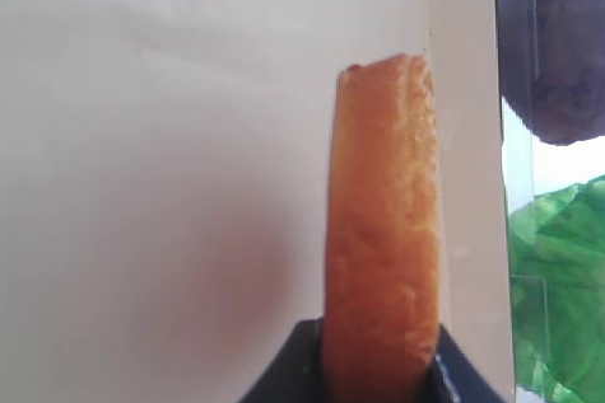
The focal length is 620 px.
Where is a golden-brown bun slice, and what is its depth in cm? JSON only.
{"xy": [380, 329], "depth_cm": 9.3}
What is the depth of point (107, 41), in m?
0.138
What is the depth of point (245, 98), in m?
0.168
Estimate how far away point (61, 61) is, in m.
0.130
